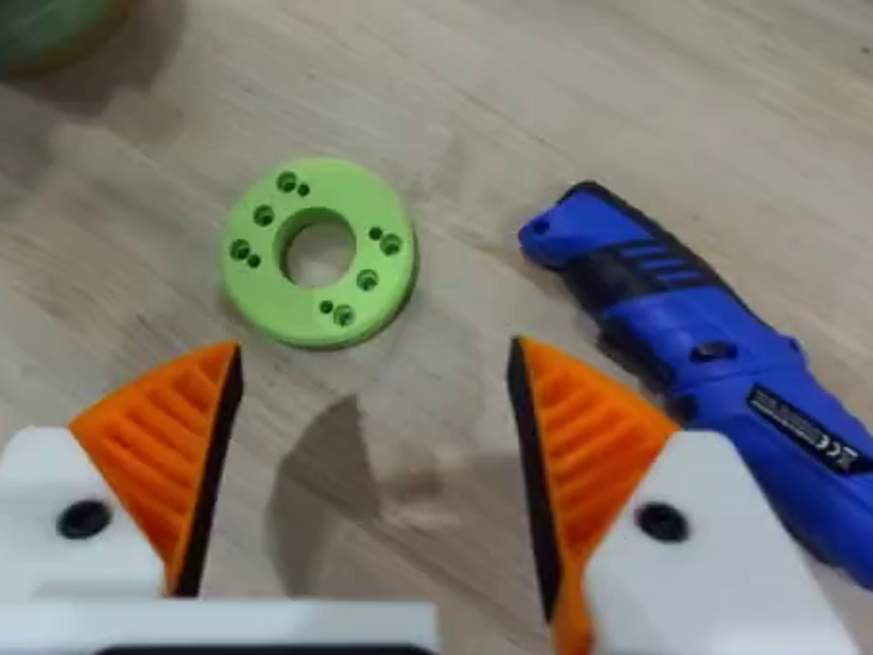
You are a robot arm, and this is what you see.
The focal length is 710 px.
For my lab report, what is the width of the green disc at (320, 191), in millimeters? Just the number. 89
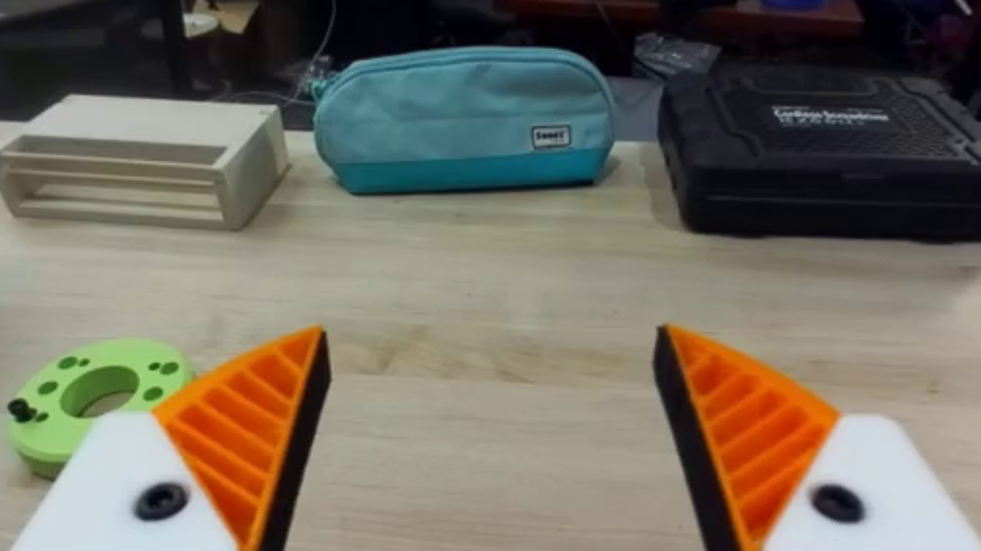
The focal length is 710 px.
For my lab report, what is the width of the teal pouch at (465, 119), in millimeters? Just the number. 106
